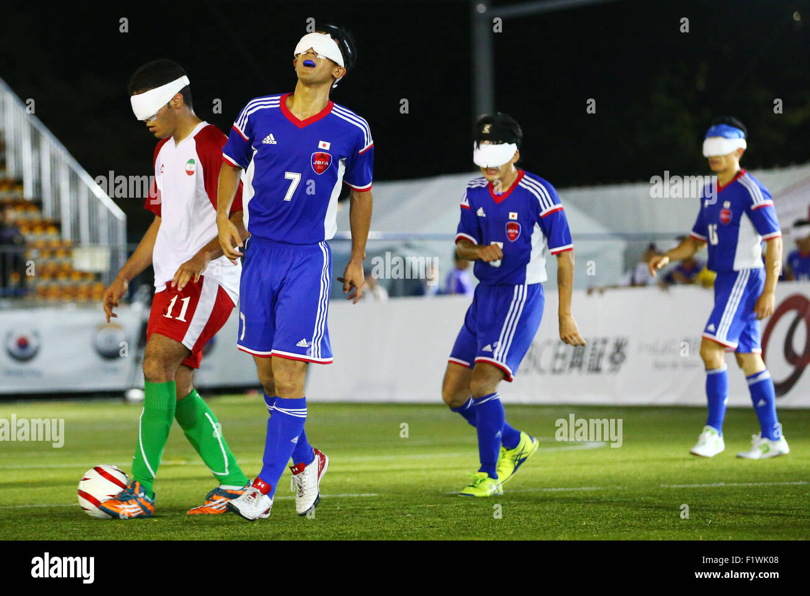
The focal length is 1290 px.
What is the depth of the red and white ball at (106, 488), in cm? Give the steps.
Opposite edges: (114, 465), (89, 516)
Real size ≈ 30.2 cm
Size in the image = √((114 − 89)² + (516 − 465)²) = 57 px
Depth = focal length × real size / size in the image = 1290 × 30.2 / 57 = 683.5 cm
